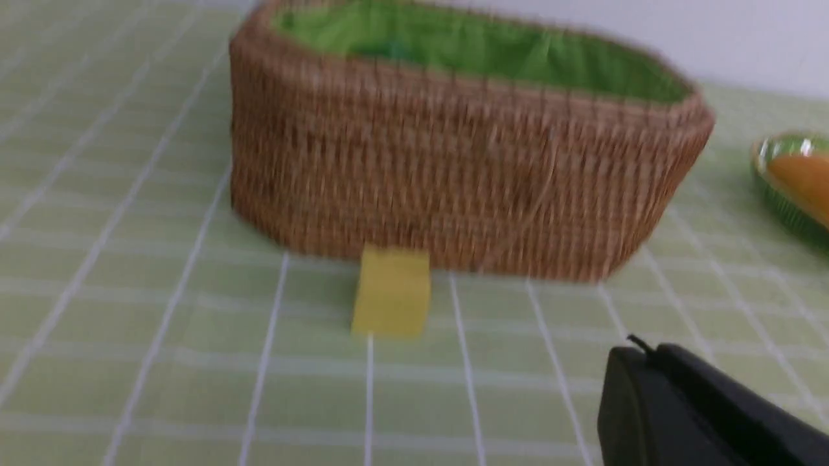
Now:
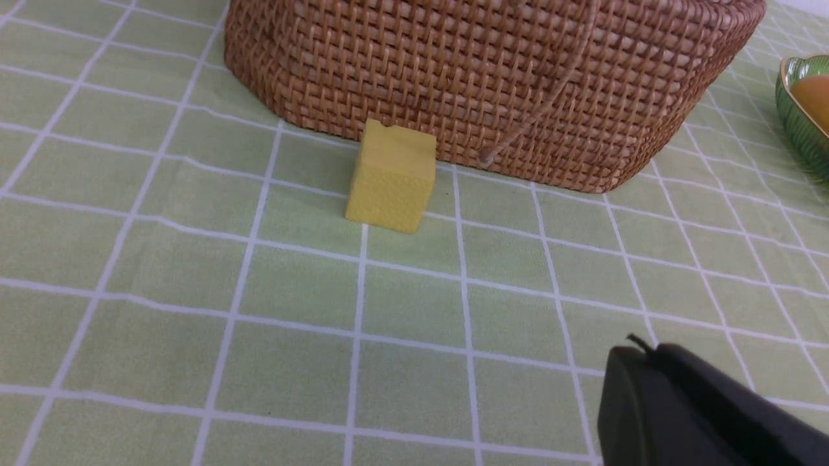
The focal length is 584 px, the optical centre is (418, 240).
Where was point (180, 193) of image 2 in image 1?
[196, 328]
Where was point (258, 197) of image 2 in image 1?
[267, 323]
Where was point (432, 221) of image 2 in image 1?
[434, 326]
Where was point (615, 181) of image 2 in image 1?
[607, 268]
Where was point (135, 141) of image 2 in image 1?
[154, 285]
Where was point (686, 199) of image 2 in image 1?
[680, 279]
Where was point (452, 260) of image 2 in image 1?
[456, 359]
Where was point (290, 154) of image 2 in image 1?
[296, 281]
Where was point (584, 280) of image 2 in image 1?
[588, 366]
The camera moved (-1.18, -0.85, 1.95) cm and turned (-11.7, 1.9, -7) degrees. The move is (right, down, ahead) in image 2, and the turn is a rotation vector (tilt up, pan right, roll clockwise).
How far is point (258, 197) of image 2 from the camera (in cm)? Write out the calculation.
In image 1: (267, 323)
Lens distortion: small
Without the rotation = (267, 323) rotated by (11.7, -1.9, 7) degrees = (245, 183)
Parallax in y = 183 - 197 = -14 px
Pixels from centre = 183 - 240 = -57 px
Depth = (focal length * move down - pixels from centre * move ahead) / parallax = (584 * (-0.85) - (-57) * 1.95) / (-14) = (-496.4 - (-111.15)) / (-14) = -385.25 / (-14) = 27.5 cm
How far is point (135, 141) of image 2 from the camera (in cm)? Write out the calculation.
In image 1: (154, 285)
Lens distortion: small
Without the rotation = (154, 285) rotated by (11.7, -1.9, 7) degrees = (131, 131)
Parallax in y = 131 - 141 = -10 px
Pixels from centre = 131 - 240 = -109 px
Depth = (focal length * move down - pixels from centre * move ahead) / parallax = (584 * (-0.85) - (-109) * 1.95) / (-10) = (-496.4 - (-212.55)) / (-10) = -283.85 / (-10) = 28.4 cm
